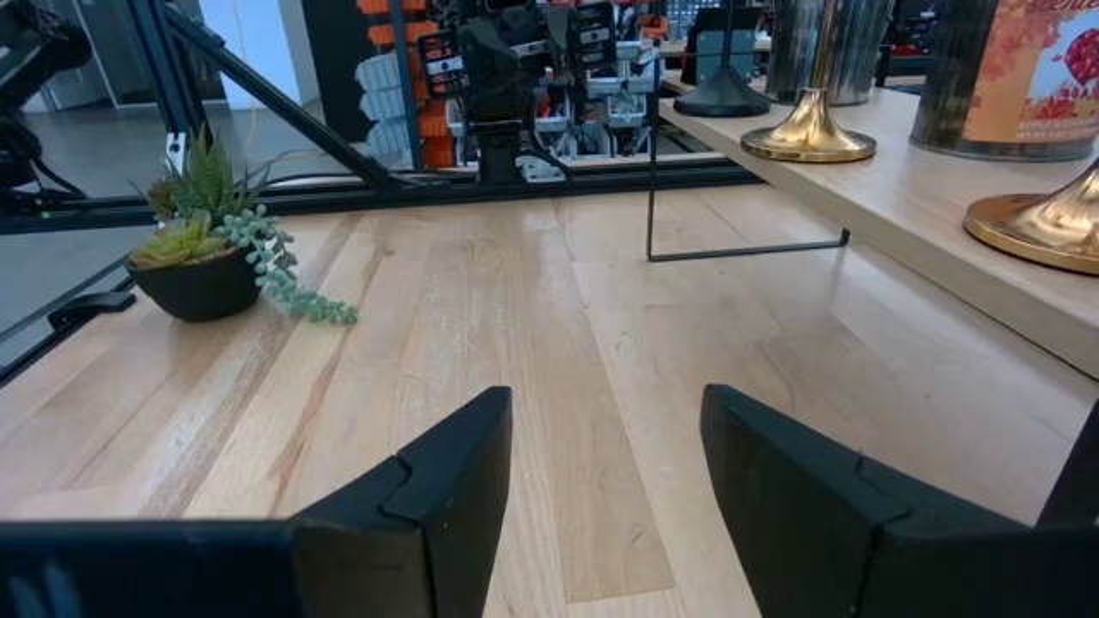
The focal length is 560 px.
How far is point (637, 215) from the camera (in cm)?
65.5
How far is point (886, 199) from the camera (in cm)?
22.3
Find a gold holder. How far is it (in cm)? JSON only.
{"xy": [1036, 225], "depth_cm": 17.2}
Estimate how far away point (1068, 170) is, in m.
0.25
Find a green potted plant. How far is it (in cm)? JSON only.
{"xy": [215, 256], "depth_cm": 43.6}
